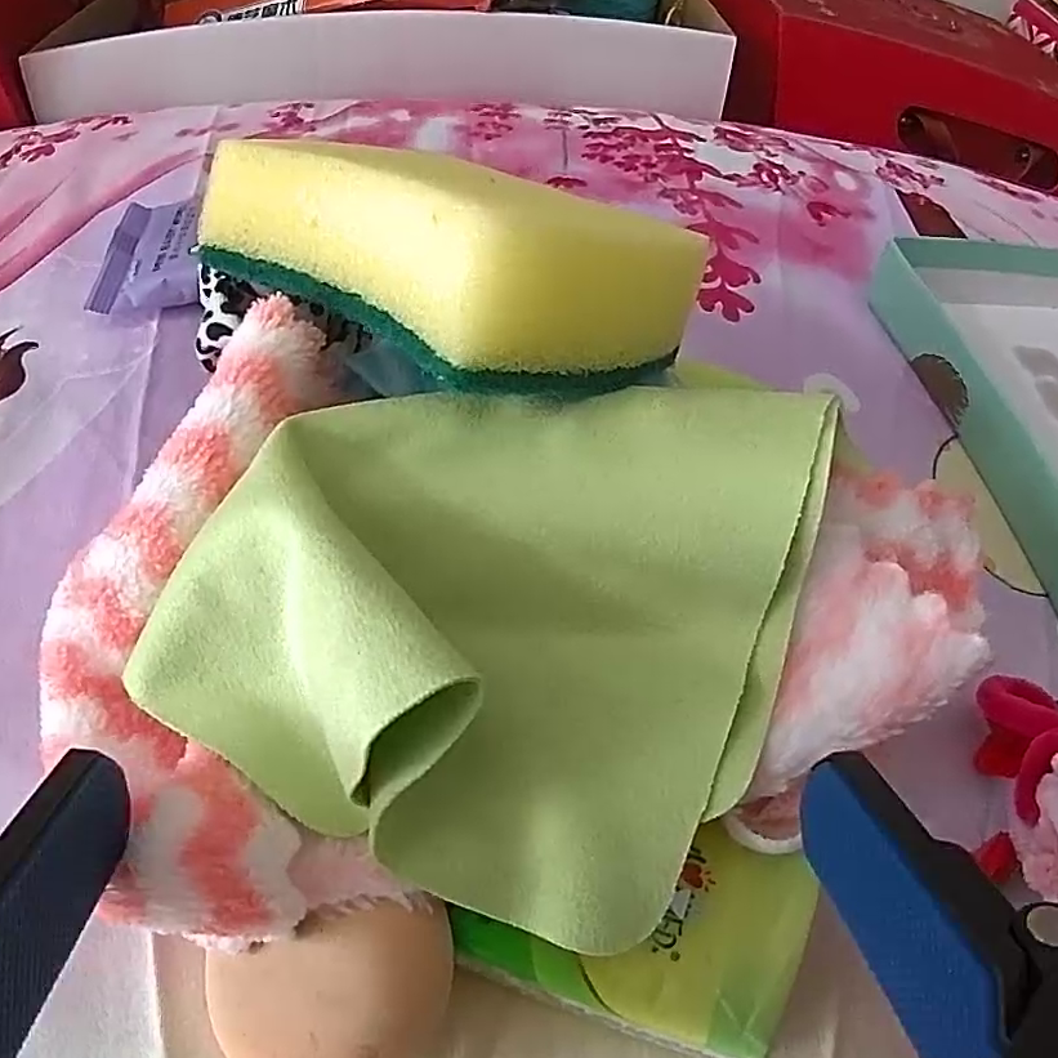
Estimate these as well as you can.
If the beige ball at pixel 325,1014 is the target, which direction of camera turn would worsen the aim, left or right? right
If a scanner read this picture from top to bottom, which of the yellow sponge or the beige ball would get scanned last? the beige ball
Facing the camera, which way do I nudge the beige ball so it gets nearer the yellow sponge, my right or left? left
Would the claim that the beige ball is smaller than the green cloth at pixel 490,635 be incorrect for the real objects? no
If a slot were cut just big enough for the green cloth at pixel 490,635 to pass through lying flat, could the beige ball also pass through it? yes
